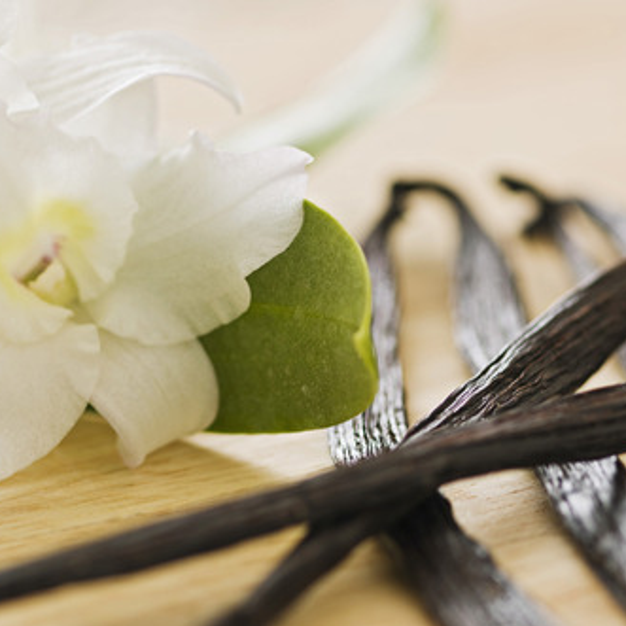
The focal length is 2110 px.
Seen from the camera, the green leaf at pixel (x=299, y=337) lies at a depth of 0.233 m.
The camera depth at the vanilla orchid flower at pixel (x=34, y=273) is 0.228 m.
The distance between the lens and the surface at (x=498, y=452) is 0.218 m.
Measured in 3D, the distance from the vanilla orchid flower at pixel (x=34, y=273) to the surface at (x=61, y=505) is 0.027 m.
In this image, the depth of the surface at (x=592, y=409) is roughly 0.225 m.
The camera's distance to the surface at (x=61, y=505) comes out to 0.236 m.
